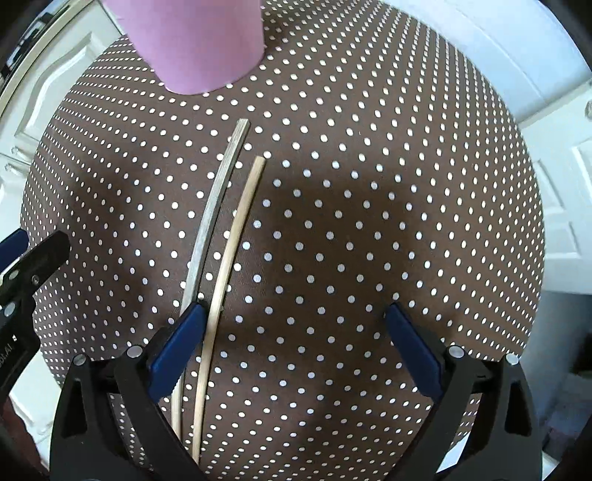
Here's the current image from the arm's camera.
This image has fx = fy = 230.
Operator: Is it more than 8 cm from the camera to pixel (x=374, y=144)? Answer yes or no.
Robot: yes
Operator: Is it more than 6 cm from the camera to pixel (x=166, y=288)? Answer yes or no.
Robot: yes
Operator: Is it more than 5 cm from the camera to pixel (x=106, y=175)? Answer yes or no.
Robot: yes
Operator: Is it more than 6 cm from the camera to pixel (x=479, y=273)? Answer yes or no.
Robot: yes
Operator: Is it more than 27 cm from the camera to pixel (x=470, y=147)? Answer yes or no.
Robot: no
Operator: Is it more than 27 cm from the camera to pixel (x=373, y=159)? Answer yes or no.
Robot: no
